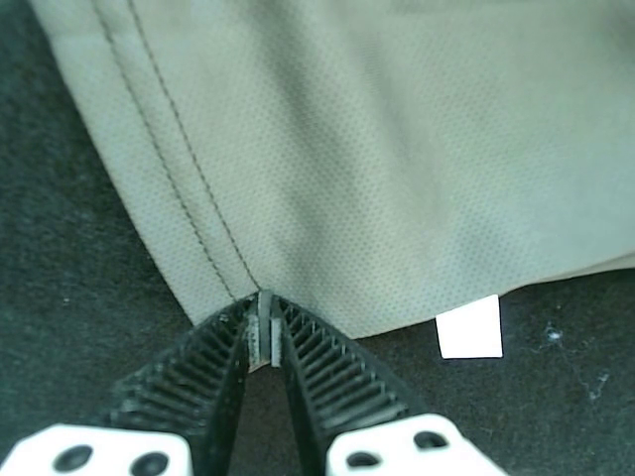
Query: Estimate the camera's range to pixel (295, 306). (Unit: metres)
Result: Estimated at 0.136 m.
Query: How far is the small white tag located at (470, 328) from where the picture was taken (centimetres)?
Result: Its depth is about 15.4 cm.
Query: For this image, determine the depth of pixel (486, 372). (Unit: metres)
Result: The camera is 0.159 m from pixel (486, 372).
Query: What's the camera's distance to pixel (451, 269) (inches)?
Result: Roughly 5.9 in.
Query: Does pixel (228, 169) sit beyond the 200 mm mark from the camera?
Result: no
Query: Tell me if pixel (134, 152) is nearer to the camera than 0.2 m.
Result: yes
